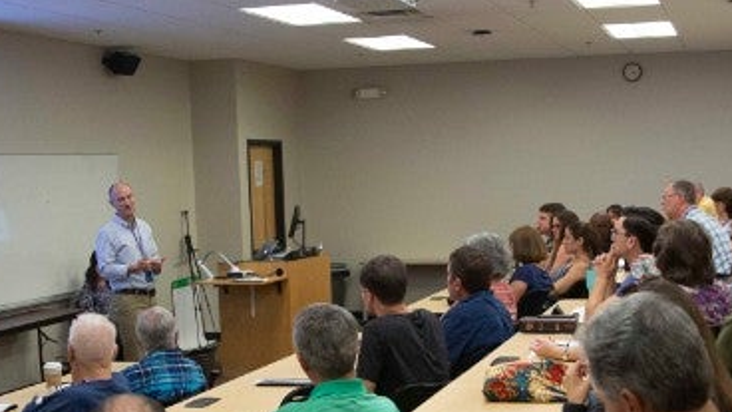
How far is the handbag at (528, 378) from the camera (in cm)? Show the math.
Opposite edges: (484, 380), (564, 380)
True span ≈ 28.8 cm
Span in the image = 564 - 484 = 80 px
Focal length ≈ 1070 px
Depth = focal length * true span / span in the image = 1070 * 28.8 / 80 = 385.2 cm
